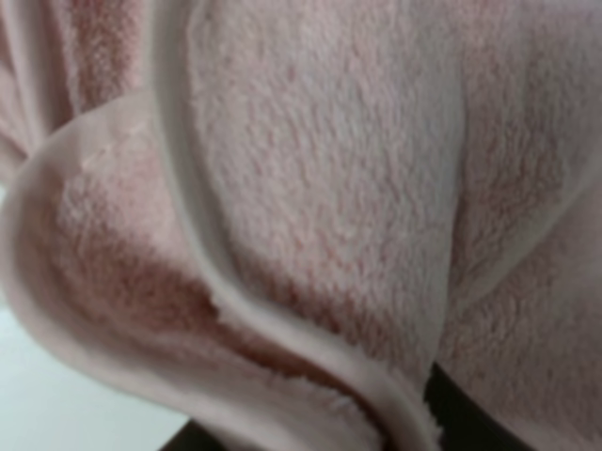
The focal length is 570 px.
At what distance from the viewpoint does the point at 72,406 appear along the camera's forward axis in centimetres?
15.9

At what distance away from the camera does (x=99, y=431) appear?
0.523 ft

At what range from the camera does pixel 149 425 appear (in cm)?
15.9

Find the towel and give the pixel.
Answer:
(310,170)

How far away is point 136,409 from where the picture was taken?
0.522 ft

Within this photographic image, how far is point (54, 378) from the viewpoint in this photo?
6.23 inches
